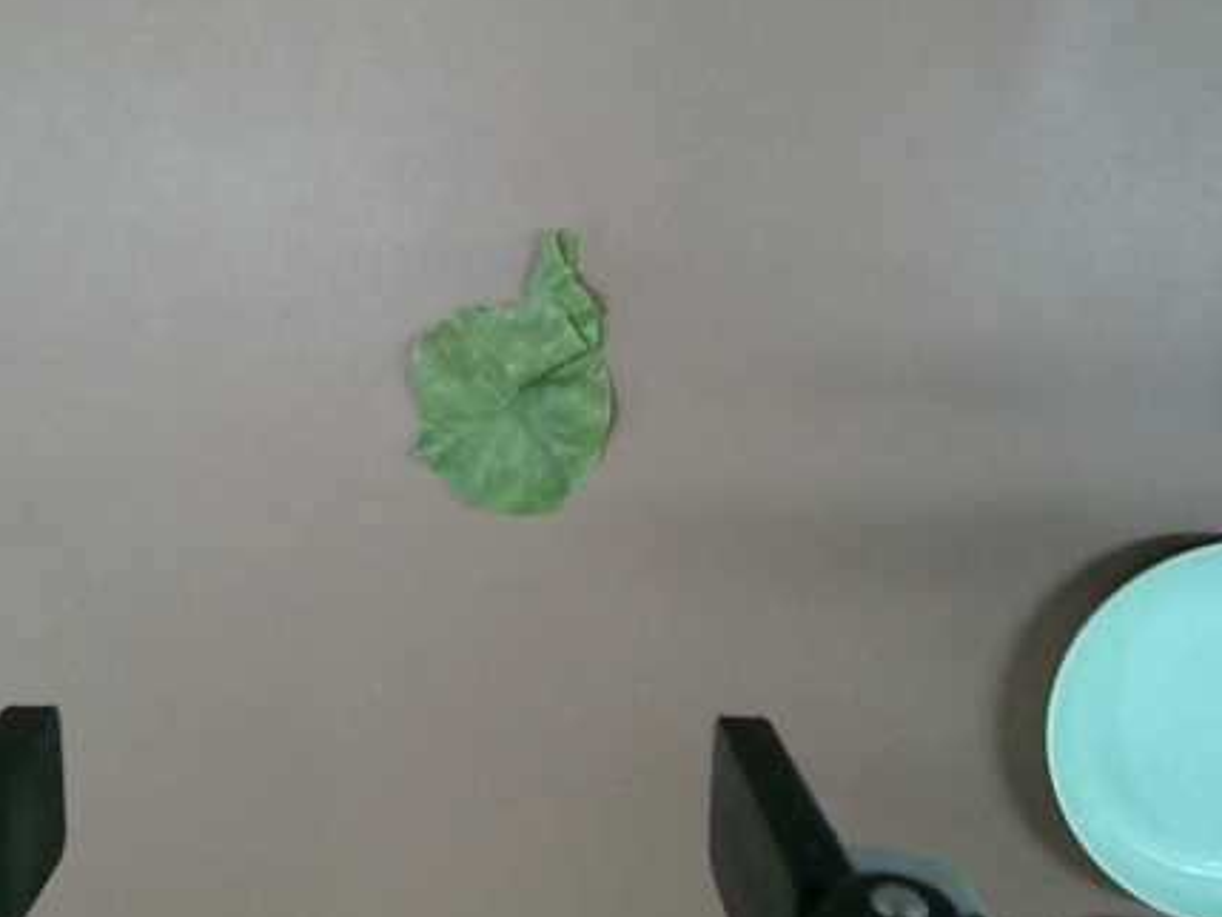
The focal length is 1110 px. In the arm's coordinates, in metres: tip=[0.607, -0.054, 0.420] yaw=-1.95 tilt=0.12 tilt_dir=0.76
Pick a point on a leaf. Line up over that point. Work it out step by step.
Leaf: at (517, 397)
Spot straight below the gripper: (525, 440)
Offset right in the picture ≈ -0.004 m
Offset up in the picture ≈ 0.023 m
Picture right, in the arm's axes = (cos(yaw), sin(yaw)) = (cos(-1.95), sin(-1.95)) = (-0.370, -0.929)
Picture up, in the arm's axes = (-sin(yaw), cos(yaw)) = (0.929, -0.370)
Move = offset right × picture right + offset up × picture up = -0.004 × (-0.370, -0.929) + 0.023 × (0.929, -0.370) = (0.023, -0.005) m
Goal = tip + move = (0.607, -0.054) + (0.023, -0.005) = (0.630, -0.059) m
Length of the move = √(0.023² + (-0.005)²) = 0.024 m
Lined up already (within 0.02 m)? 0.024 ≥ 0.02, so no
